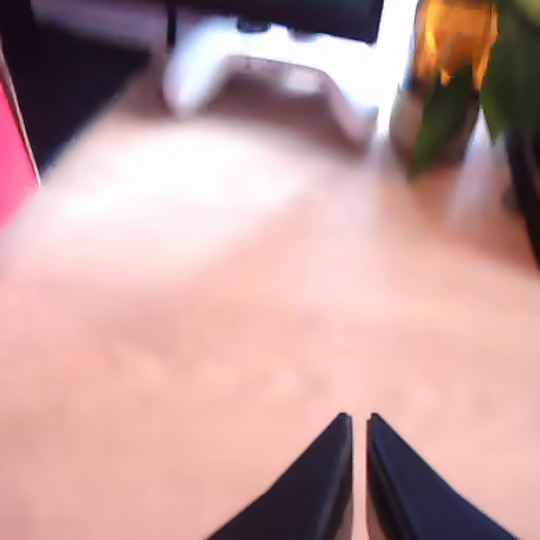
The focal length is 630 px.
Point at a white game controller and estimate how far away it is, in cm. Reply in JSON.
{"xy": [216, 51], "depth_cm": 44.6}
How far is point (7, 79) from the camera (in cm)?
31.0
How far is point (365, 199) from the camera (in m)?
0.42
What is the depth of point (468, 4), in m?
0.36
